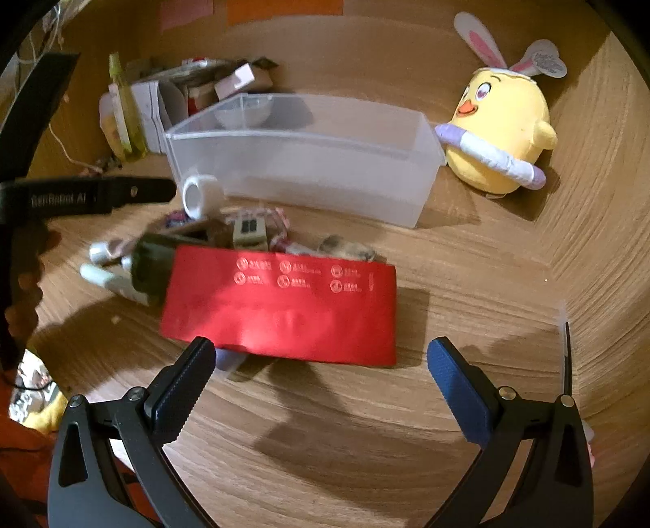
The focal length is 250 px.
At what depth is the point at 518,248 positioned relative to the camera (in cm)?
21.0

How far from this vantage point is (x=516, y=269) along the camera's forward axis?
19.1 centimetres

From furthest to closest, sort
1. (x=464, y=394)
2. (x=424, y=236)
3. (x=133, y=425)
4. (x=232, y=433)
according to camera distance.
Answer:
(x=424, y=236)
(x=232, y=433)
(x=464, y=394)
(x=133, y=425)

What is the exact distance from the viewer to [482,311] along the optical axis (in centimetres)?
16.1

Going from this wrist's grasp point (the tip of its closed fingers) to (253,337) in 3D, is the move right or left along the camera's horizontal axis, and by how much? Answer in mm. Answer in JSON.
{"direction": "left", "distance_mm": 33}

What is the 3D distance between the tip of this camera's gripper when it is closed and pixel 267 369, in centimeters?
3.8

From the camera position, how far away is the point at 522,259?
0.655ft

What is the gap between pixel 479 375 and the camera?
0.240 feet

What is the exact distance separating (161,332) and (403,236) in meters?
0.196

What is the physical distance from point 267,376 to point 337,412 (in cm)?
4.4

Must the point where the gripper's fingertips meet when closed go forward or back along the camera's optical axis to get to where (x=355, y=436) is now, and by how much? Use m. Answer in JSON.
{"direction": "back", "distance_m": 0.019}

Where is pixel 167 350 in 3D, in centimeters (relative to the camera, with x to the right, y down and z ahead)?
(-9.9, 5.3, 13.5)

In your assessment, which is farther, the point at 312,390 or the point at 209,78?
the point at 209,78

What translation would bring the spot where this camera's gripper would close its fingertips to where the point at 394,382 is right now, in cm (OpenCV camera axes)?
(4.2, 2.9, 0.1)

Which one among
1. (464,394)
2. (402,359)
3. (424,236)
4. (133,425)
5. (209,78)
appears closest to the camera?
(133,425)

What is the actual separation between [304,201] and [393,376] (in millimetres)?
166

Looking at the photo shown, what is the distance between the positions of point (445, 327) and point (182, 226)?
20.5cm

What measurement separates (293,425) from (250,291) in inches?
2.95

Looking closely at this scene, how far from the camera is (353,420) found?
0.382 feet

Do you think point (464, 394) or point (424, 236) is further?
point (424, 236)

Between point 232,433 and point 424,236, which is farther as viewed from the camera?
point 424,236

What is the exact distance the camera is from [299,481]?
0.305 ft

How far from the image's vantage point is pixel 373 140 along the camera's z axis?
300 mm

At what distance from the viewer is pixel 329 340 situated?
11.7 centimetres

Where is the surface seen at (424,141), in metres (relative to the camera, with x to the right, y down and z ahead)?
(0.111, -0.138, 0.227)

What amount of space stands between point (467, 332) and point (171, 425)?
0.177 metres

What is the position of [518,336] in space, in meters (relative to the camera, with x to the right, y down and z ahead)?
(0.155, 0.052, 0.145)
